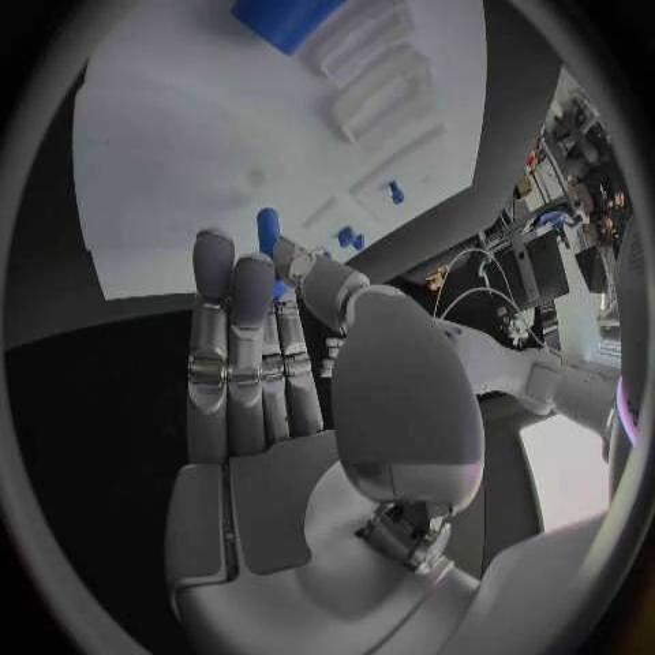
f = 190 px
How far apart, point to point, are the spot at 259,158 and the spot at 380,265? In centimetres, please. The distance is about 43.6 cm.
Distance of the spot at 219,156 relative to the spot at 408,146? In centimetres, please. Approximately 16.2 cm.
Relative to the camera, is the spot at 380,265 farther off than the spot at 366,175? Yes.
